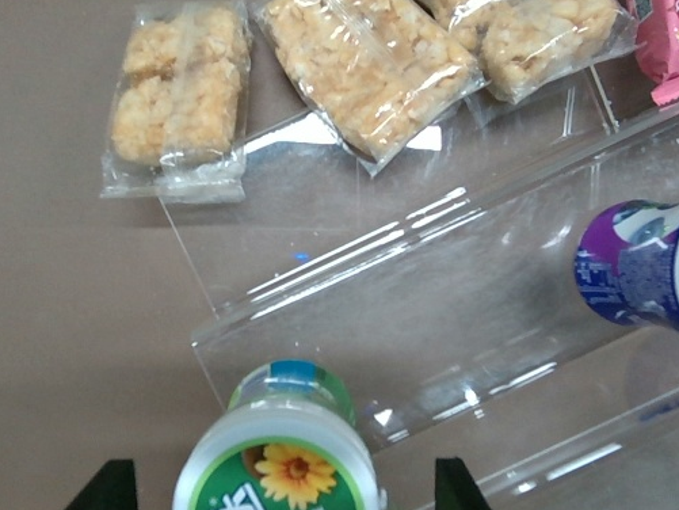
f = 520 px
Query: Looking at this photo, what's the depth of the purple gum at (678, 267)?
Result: 146mm.
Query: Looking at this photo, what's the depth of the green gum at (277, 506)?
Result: 132mm.
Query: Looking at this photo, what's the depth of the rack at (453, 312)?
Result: 300mm.
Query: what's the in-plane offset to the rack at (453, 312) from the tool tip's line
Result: Right: 84mm, up: 19mm.
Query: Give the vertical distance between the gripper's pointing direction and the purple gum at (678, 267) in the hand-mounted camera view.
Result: Up: 59mm.
